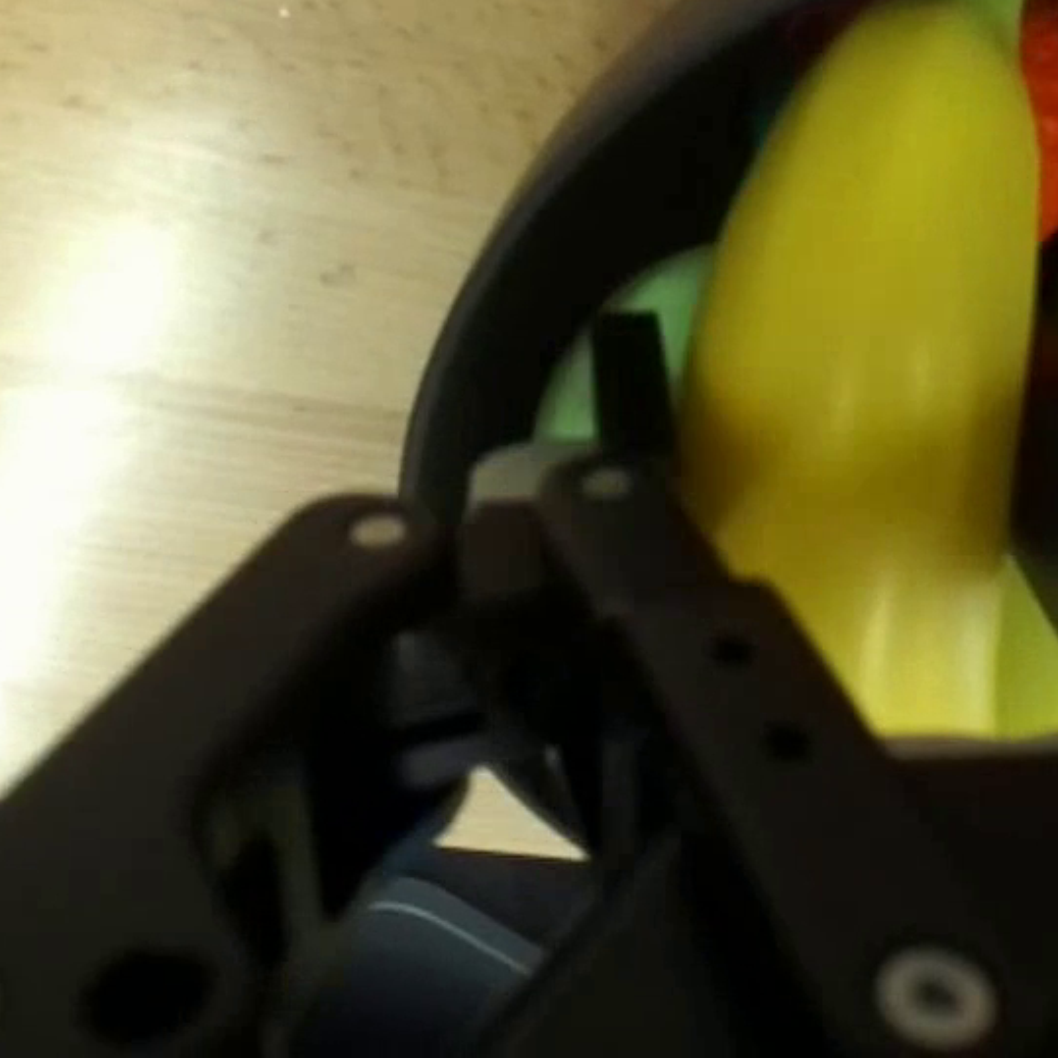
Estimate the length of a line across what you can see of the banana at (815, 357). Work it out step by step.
True span ≈ 3.7 cm
Opposite edges: (684, 370), (1032, 338)
Span in pixels = √((1032 − 684)² + (370 − 338)²) = 349 px
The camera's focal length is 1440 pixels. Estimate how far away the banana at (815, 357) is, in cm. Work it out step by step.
Distance = focal length × true span / span in pixels = 1440 × 3.7 / 349 = 15.3 cm
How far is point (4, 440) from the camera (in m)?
0.249
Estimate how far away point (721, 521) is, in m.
0.147
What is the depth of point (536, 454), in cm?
14.1
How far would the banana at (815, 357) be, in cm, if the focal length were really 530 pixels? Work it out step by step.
Distance = focal length × true span / span in pixels = 530 × 3.7 / 349 = 5.6 cm
